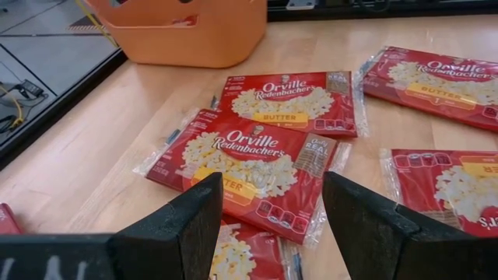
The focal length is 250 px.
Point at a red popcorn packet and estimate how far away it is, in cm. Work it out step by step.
Position in the image: (308, 102)
Edge pixels: (217, 104), (363, 104)
Apparent span = 363 - 217 = 146 px
Physical span ≈ 17.0 cm
Distance from the camera = focal length * physical span / apparent span = 250 * 17.0 / 146 = 29.1 cm
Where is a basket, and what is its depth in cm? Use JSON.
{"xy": [203, 33], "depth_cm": 35.4}
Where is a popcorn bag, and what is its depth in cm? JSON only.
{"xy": [254, 257], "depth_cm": 18.4}
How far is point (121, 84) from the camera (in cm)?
42.5
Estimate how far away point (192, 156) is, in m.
0.25
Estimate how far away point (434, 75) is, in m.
0.28
